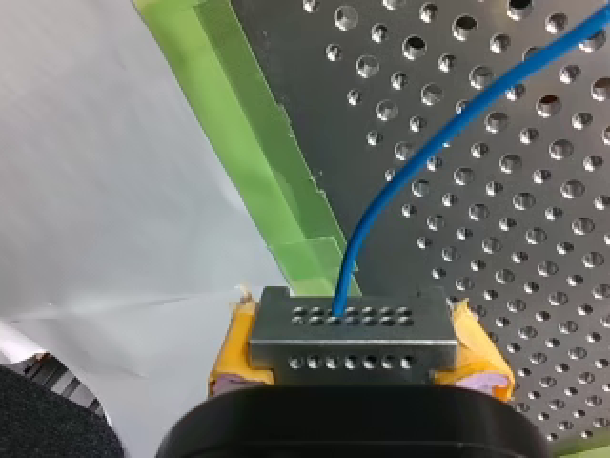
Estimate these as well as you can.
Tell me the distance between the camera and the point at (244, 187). 28.8 centimetres
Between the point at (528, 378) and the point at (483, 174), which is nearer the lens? the point at (483, 174)
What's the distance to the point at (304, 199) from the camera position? 28.2 centimetres
